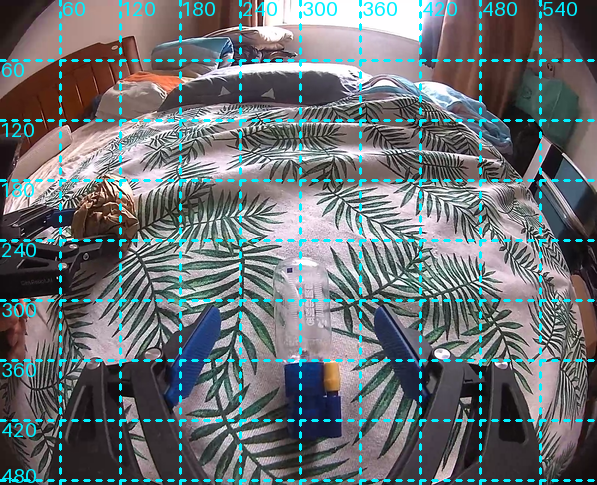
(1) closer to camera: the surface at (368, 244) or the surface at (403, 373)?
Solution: the surface at (403, 373)
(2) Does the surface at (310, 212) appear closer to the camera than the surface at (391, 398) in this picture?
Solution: no
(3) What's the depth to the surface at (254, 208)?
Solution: 8.0 inches
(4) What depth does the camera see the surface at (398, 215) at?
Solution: 7.9 inches
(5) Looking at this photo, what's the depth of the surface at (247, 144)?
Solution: 11.6 inches
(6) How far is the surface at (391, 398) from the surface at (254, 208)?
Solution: 7.2 inches
